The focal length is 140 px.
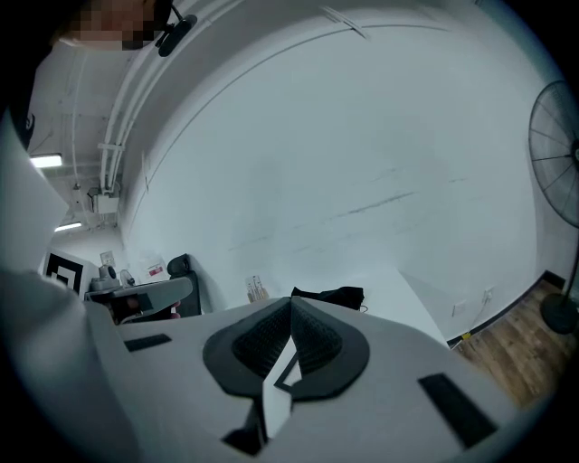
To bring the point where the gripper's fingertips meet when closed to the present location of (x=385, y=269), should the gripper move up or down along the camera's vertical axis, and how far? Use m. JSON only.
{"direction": "down", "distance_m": 0.127}

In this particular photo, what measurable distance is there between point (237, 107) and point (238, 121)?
115 millimetres

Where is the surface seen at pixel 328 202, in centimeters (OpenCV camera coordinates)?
(16.6, -11.9, 56.6)

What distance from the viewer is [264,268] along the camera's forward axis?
0.744 meters

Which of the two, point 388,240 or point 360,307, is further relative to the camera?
point 388,240

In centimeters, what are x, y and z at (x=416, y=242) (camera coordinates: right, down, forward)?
(53.8, 5.6, 45.6)

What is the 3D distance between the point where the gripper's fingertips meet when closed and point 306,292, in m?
0.501

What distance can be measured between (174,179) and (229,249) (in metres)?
0.863

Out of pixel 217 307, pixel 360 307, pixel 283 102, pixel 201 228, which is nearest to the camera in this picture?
pixel 360 307

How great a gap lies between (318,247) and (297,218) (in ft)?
0.549

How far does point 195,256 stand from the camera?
3.202ft

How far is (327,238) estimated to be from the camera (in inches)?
23.43

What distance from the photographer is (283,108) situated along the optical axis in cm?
54.6

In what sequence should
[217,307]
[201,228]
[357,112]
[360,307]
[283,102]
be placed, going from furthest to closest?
[217,307] → [201,228] → [283,102] → [357,112] → [360,307]

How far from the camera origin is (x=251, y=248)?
0.752 meters

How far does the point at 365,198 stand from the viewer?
51.1 centimetres

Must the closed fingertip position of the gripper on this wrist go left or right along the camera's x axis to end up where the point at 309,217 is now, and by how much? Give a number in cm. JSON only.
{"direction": "right", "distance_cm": 9.5}

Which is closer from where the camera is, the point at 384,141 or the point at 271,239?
the point at 384,141

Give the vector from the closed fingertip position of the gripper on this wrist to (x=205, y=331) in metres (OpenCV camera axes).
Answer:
(-0.037, 0.000, -0.052)

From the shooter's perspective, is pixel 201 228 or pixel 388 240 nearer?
pixel 388 240

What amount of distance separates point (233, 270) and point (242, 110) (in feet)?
3.258

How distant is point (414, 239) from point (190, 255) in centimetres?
150.1

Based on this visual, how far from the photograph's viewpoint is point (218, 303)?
0.994 meters

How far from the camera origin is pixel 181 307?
34.99 inches

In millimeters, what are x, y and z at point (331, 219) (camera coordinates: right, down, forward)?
(179, -45, 575)

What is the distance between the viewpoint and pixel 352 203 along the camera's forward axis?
20.99 inches

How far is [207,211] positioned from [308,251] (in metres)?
0.706
